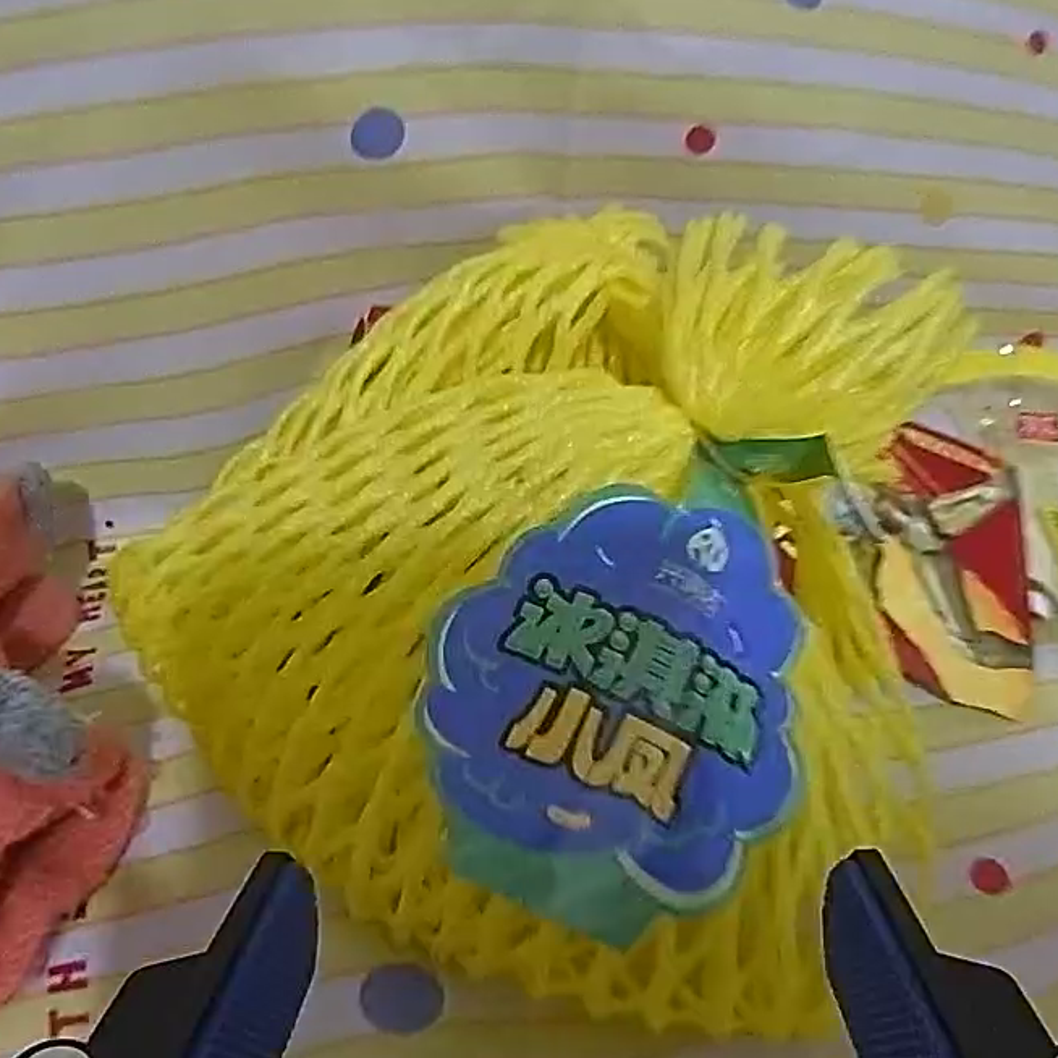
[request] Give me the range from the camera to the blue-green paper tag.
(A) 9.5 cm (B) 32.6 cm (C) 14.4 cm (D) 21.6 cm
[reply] C
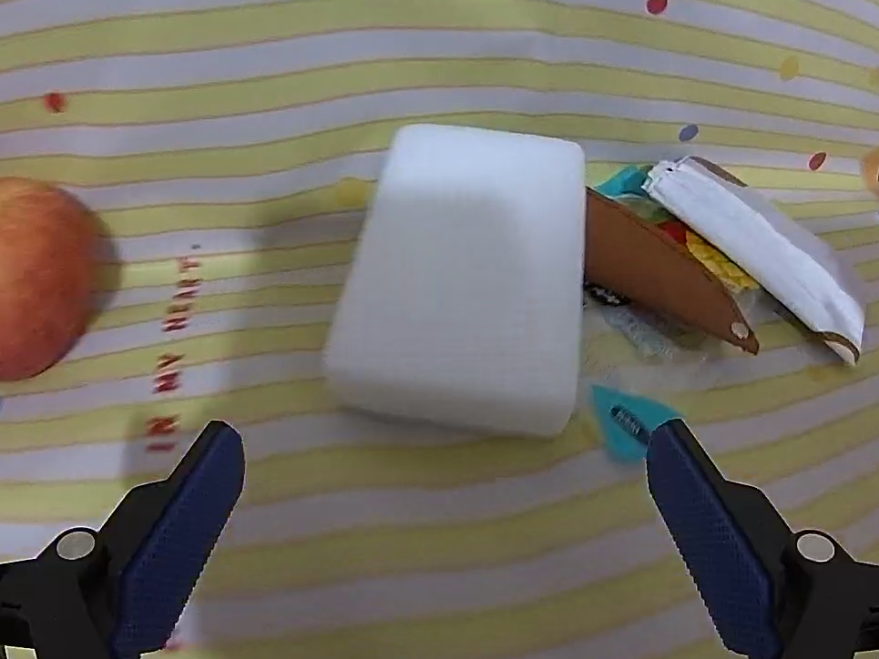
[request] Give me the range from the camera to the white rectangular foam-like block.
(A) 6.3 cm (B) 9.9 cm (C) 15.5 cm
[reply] C
